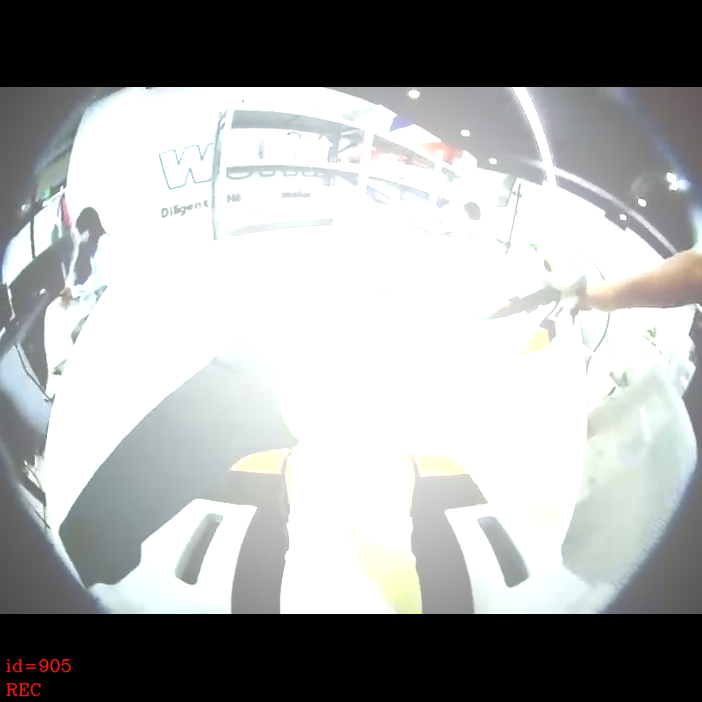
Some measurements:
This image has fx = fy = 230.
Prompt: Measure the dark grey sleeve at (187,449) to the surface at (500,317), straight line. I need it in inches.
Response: 17.8 in

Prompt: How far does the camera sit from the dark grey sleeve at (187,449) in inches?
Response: 5.7 in

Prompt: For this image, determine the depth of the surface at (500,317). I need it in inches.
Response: 13.2 in

